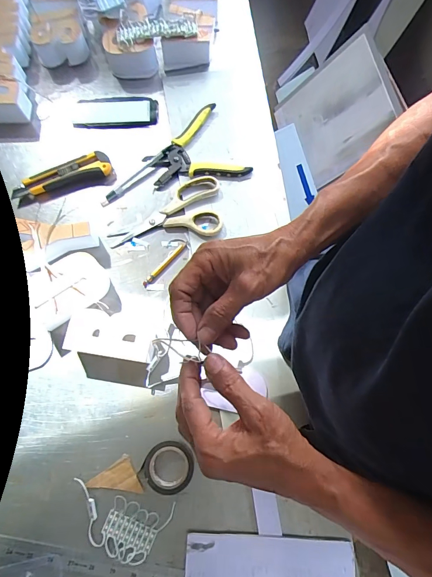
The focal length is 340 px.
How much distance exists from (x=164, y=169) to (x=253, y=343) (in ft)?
1.017

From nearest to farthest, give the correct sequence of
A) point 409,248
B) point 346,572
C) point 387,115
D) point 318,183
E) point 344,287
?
point 409,248 → point 344,287 → point 346,572 → point 387,115 → point 318,183

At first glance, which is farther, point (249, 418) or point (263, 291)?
point (263, 291)

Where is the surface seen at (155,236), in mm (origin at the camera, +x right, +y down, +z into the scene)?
(-93, -80, 529)

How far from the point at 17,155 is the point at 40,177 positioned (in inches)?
3.43

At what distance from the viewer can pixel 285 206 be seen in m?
0.553

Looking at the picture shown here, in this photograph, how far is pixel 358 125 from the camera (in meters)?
1.249

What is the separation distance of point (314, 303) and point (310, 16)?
1.959 metres

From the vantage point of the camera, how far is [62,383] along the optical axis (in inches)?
18.51

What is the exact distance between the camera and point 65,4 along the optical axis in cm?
60.0

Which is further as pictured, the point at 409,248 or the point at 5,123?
the point at 5,123

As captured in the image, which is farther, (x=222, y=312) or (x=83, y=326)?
(x=83, y=326)

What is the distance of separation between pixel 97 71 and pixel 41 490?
0.676 m

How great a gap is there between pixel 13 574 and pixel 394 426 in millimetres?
466

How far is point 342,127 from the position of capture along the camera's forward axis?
4.223ft

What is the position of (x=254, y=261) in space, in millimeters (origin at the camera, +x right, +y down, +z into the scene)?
(34, -23, 297)

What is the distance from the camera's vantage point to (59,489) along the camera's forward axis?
43.5 cm

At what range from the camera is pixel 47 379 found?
47.1 centimetres

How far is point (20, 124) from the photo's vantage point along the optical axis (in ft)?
1.898

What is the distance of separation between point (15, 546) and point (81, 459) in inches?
4.67

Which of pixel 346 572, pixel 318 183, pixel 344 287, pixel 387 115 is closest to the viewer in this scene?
pixel 344 287

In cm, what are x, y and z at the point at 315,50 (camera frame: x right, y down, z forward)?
(42.8, -102.4, 147.3)

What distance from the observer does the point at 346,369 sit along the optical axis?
288 millimetres
